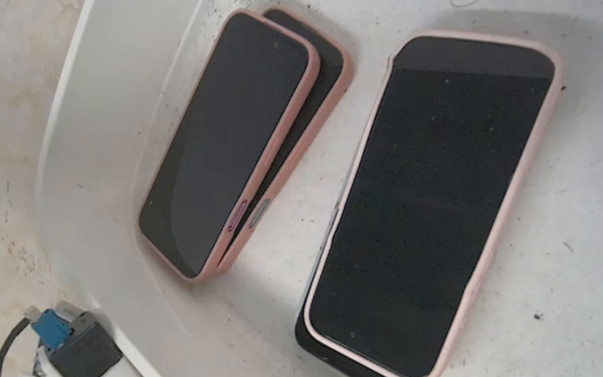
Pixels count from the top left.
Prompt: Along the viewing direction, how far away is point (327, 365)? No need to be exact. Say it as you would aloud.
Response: eleven inches

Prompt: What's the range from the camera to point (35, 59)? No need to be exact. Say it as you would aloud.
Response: eighteen inches

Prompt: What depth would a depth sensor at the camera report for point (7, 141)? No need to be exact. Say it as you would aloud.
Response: eighteen inches

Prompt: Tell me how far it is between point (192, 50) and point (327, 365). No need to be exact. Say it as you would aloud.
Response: eight inches

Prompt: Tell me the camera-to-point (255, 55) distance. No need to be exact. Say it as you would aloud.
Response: twelve inches

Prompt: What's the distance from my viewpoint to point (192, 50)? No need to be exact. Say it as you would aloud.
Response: fourteen inches

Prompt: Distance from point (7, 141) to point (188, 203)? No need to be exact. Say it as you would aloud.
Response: eleven inches

